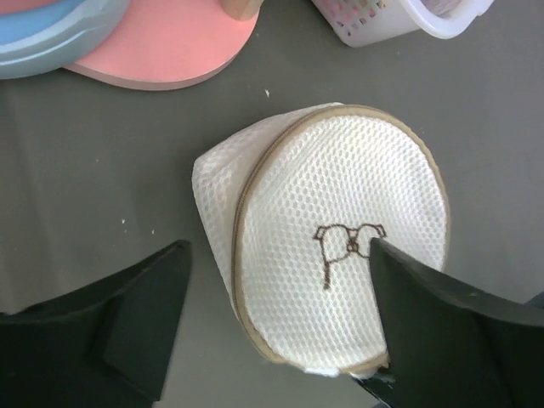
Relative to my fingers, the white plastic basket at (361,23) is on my right.
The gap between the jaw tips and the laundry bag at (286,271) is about 1.4 in.
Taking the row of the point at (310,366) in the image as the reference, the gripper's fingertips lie above it.
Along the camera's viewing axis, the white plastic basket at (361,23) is 11.0 in out.
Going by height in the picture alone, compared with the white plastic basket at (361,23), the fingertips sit lower.
